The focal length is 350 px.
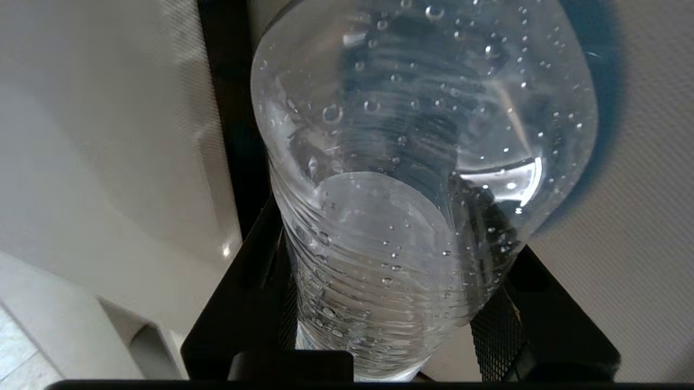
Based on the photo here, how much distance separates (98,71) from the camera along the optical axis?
141 millimetres

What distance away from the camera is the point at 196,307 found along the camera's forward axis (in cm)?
25.0

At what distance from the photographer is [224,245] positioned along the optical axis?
0.590 ft

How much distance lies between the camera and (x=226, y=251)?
0.603 feet

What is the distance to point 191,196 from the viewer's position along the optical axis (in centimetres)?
16.6
